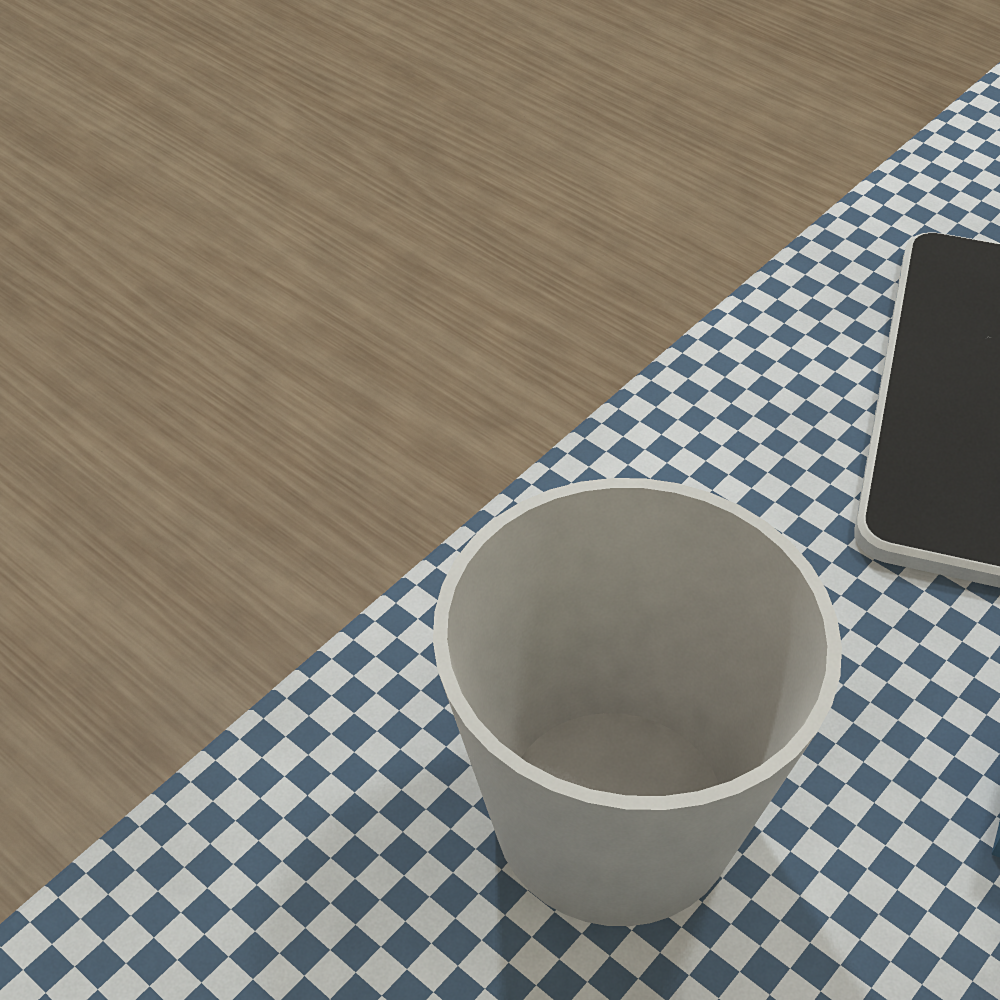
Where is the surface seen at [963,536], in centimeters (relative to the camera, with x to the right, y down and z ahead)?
(13.1, 1.0, 42.3)

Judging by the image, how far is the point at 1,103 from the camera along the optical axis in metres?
2.045

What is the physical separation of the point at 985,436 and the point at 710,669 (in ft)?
0.456

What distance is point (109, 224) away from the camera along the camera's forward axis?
187.4cm

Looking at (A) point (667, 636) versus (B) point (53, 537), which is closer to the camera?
(A) point (667, 636)

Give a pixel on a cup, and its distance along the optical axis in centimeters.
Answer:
(632,686), 38.2 centimeters

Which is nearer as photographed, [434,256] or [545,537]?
[545,537]

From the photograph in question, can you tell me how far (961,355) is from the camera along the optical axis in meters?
0.471

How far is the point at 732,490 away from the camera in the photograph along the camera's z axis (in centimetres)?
44.5

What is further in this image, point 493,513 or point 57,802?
point 57,802

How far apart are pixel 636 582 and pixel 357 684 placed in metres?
0.086

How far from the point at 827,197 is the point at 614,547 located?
65.18 inches

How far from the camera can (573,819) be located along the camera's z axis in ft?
0.983

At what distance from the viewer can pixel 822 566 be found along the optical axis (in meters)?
0.426

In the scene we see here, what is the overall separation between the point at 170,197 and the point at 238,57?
0.322 metres

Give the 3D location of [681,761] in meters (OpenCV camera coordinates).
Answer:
(0.046, 0.066, 0.380)

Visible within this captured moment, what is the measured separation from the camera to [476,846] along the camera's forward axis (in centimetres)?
36.8

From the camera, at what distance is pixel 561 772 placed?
0.378 metres
